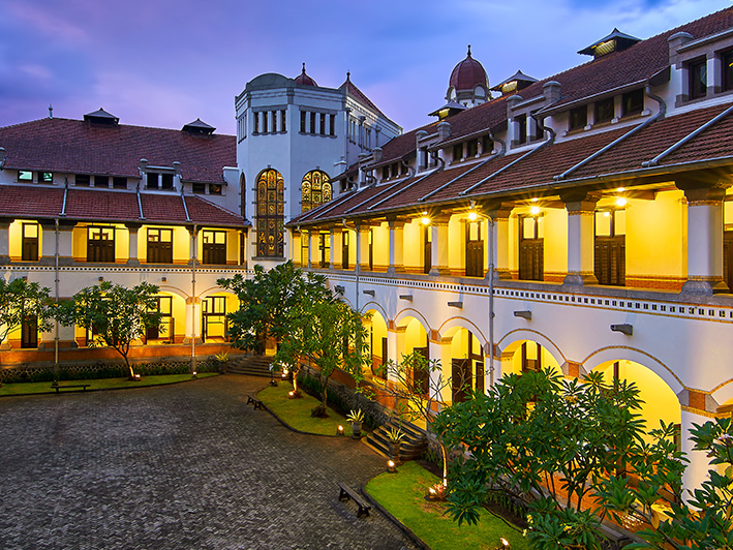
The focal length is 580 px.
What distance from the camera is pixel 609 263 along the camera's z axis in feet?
60.7

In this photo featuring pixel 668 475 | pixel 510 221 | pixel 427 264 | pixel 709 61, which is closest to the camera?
pixel 668 475

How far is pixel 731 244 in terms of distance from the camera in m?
15.3

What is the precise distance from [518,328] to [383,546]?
781cm

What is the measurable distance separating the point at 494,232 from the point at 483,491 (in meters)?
10.8

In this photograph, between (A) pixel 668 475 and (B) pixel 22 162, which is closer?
(A) pixel 668 475

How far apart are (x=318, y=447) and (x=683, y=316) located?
592 inches

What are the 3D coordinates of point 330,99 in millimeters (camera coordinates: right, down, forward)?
(-2746, -13456, 43357)

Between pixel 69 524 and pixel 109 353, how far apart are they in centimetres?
2252

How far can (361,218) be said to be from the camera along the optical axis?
29.0m

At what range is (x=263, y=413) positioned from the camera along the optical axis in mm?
28867

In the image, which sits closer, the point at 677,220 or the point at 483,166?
the point at 677,220

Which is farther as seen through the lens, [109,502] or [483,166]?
[483,166]

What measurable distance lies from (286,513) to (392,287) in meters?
11.8

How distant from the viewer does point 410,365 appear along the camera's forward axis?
20.9 meters

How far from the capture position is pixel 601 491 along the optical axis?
942 centimetres

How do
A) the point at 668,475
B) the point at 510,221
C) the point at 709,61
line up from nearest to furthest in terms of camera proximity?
the point at 668,475 < the point at 709,61 < the point at 510,221

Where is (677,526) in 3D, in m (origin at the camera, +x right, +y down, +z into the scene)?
(3.75, 3.01, 7.13)

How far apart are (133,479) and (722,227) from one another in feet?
63.7

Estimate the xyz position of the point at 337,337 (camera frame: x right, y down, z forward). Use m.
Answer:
(-1.28, 2.73, 26.05)

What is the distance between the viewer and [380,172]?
120 ft

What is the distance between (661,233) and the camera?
1762 centimetres

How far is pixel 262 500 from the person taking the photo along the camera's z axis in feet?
61.1
